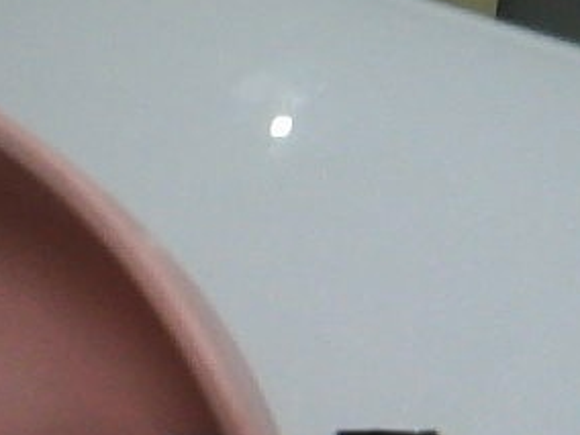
Report the depth value at the spot at pixel (197, 252). Use millimeters. Roughly is fine.
Answer:
498 mm.
Report the depth value at the spot at pixel (523, 280). Use millimeters. Roughly is fine.
Answer:
483 mm.
Report the depth value at the spot at pixel (485, 33). Use millimeters. Roughly is fine.
Answer:
675 mm.
Report the depth value at the spot at pixel (260, 211). Use millimeters. Roughly is fine.
Answer:
525 mm.
Report the depth value at the spot at pixel (572, 380). Use millimeters. Roughly is fine.
Answer:
433 mm.
